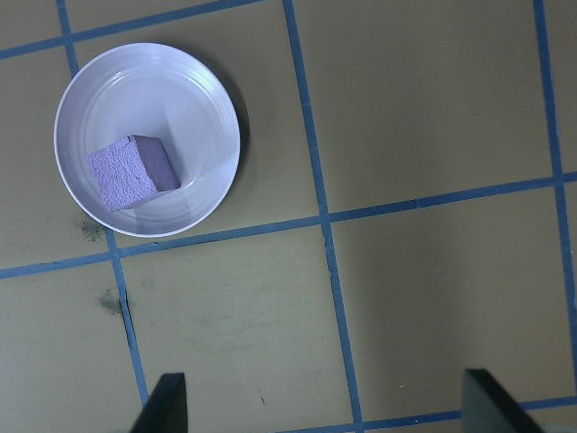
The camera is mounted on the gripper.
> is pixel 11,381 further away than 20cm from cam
yes
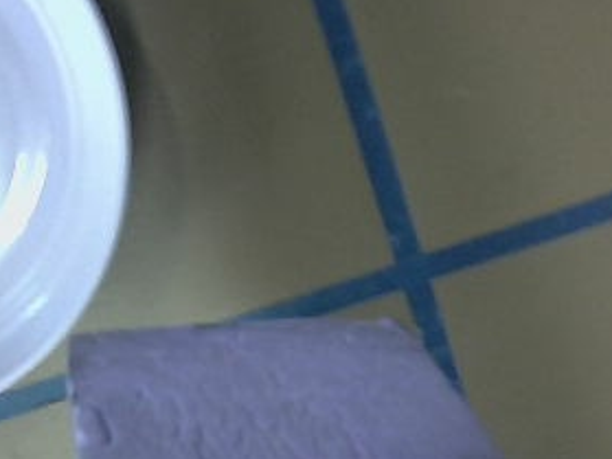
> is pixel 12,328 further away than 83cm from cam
no
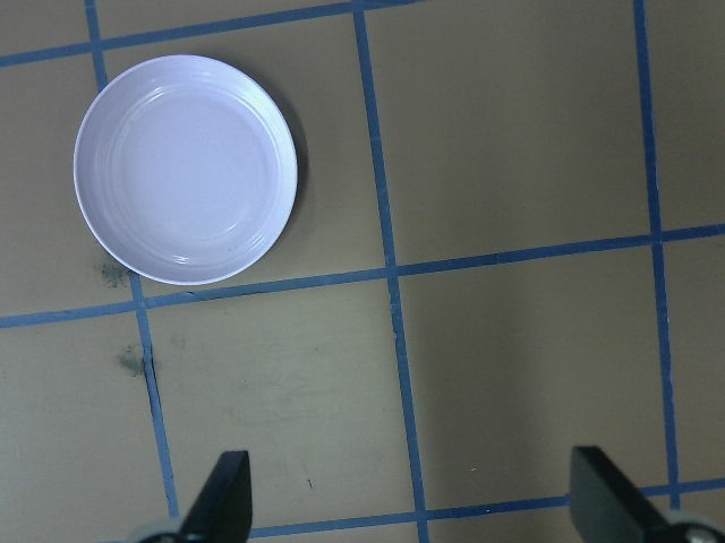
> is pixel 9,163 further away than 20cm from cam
yes
